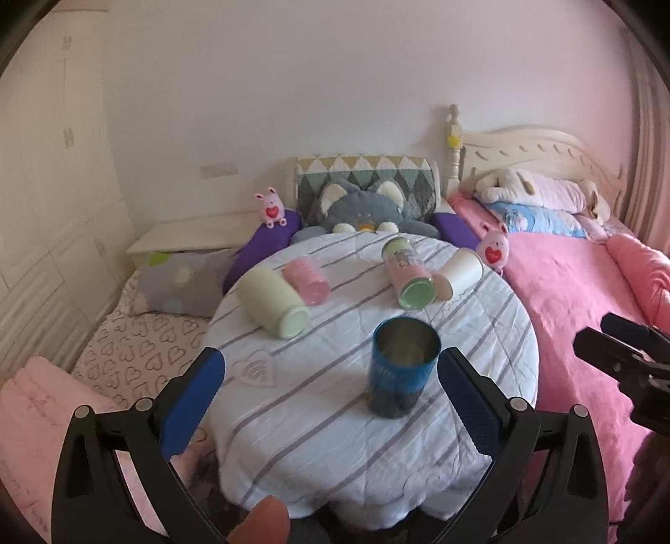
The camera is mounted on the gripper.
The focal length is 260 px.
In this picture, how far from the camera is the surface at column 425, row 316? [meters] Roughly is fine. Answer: The distance from the camera to the surface at column 425, row 316 is 0.39 m.
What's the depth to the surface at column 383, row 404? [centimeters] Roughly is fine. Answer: From the viewpoint of this photo, the surface at column 383, row 404 is 25 cm away.
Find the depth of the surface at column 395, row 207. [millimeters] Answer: The z-distance from the camera to the surface at column 395, row 207 is 1067 mm.
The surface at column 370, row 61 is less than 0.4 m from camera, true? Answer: No.
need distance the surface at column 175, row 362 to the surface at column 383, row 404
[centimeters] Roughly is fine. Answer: The surface at column 175, row 362 and the surface at column 383, row 404 sit about 90 cm from each other.
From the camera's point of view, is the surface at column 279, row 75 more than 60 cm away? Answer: Yes.
